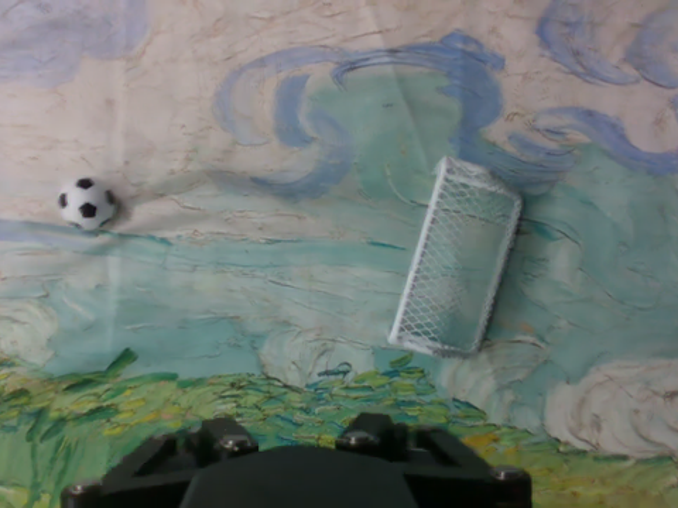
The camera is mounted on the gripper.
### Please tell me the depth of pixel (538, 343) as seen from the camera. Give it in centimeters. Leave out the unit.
41.3

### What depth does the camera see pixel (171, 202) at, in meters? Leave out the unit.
0.421

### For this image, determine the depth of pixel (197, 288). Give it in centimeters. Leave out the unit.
42.0

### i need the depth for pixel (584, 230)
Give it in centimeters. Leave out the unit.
41.2

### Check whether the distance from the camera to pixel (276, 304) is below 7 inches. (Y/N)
N.

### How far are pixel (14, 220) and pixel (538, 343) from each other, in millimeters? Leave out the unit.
355

